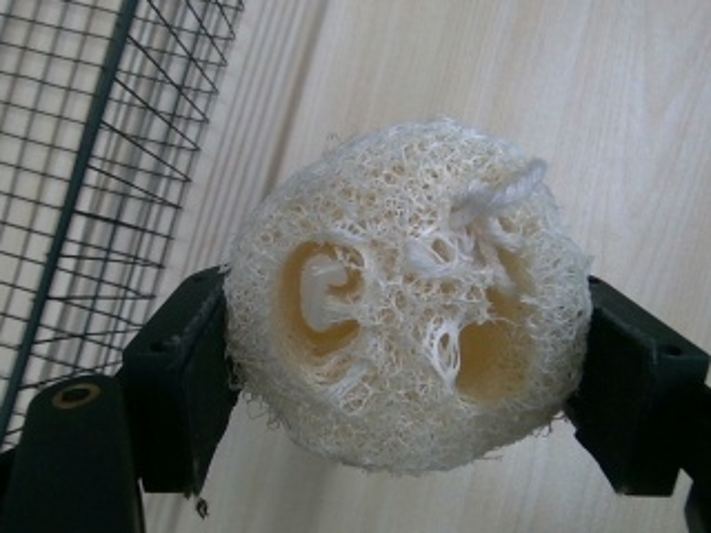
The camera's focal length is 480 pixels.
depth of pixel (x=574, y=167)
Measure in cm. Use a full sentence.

In camera coordinates, pixel (x=574, y=167) has a depth of 20.4 cm.

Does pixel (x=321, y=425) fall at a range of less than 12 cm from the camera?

yes

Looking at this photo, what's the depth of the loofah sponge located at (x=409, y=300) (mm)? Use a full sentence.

Measured from the camera, the loofah sponge located at (x=409, y=300) is 78 mm away.

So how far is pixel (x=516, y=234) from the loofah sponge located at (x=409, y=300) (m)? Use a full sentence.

Pixel (x=516, y=234) and the loofah sponge located at (x=409, y=300) sit about 0.020 m from each other.

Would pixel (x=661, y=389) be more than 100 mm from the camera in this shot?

no

